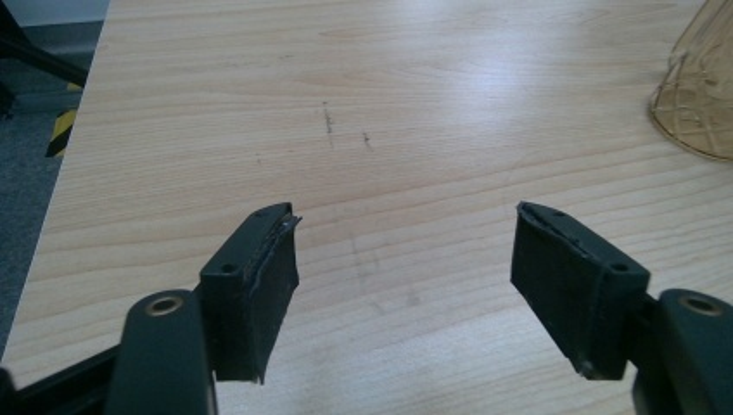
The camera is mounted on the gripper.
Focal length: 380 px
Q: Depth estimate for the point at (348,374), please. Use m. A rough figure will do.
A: roughly 0.15 metres
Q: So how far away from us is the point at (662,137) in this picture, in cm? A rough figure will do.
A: roughly 24 centimetres
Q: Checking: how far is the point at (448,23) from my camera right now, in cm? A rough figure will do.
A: roughly 30 centimetres
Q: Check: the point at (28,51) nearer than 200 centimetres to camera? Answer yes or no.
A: yes
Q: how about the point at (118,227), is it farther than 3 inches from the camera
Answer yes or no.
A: yes
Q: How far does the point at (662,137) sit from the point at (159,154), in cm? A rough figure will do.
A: roughly 31 centimetres
